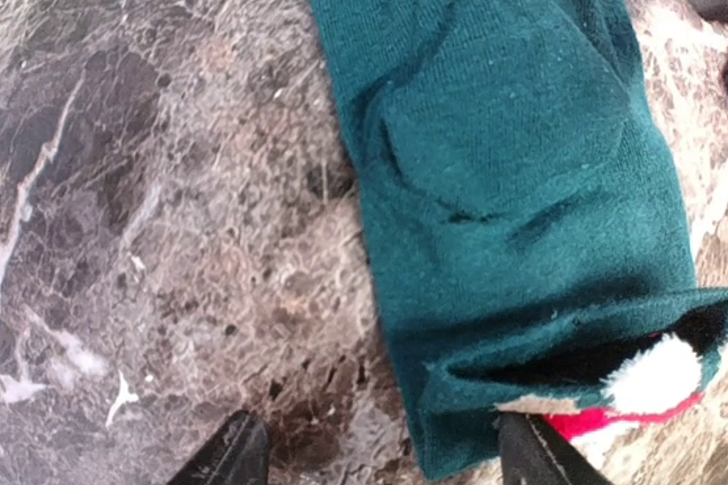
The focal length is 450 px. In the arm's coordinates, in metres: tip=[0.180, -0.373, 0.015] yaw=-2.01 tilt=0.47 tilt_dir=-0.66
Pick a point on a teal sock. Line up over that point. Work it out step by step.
Teal sock: pixel (524, 213)
Where the gripper would land: (380, 413)
Gap right in the picture ≈ 0.030 m
Gap up in the picture ≈ 0.047 m
Picture right, in the arm's axes = (cos(yaw), sin(yaw)) = (cos(-2.01), sin(-2.01)) = (-0.425, -0.905)
Picture up, in the arm's axes = (-sin(yaw), cos(yaw)) = (0.905, -0.425)
Move = gap right × picture right + gap up × picture up = 0.030 × (-0.425, -0.905) + 0.047 × (0.905, -0.425) = (0.030, -0.047) m
New position = tip + move = (0.180, -0.373) + (0.030, -0.047) = (0.210, -0.420) m
Length of the move = √(0.030² + (-0.047)²) = 0.056 m
Already lined up (within 0.02 m)? 0.056 ≥ 0.02, so no
